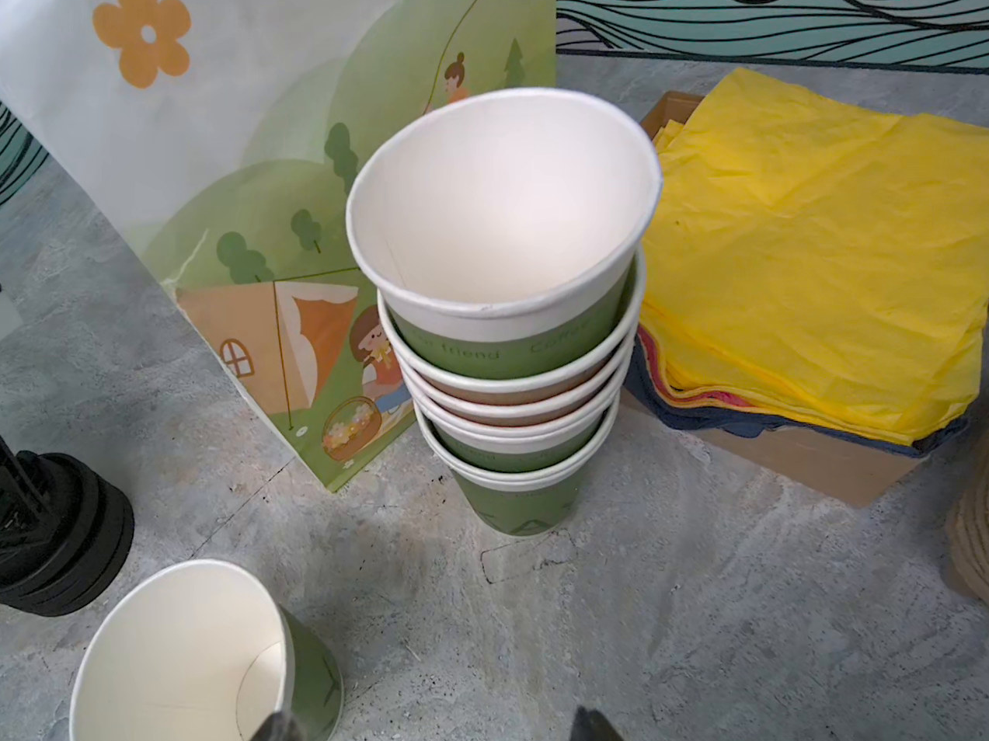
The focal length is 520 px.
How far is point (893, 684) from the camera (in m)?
0.253
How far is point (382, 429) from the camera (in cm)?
34.4
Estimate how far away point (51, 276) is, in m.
0.505
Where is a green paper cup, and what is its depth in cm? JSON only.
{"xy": [200, 656], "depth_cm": 26.7}
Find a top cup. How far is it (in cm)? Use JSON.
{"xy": [505, 200], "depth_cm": 18.6}
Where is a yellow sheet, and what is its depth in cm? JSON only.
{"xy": [841, 226], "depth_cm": 31.5}
